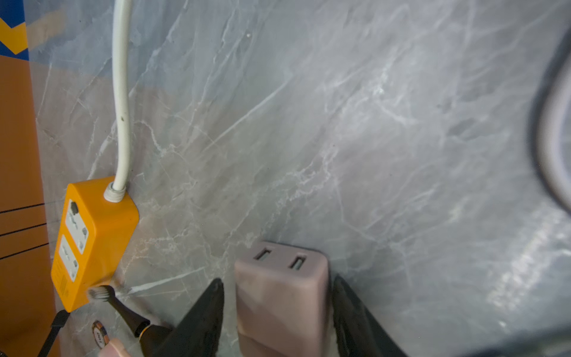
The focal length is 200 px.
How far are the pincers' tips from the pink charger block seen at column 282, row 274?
1.8 cm
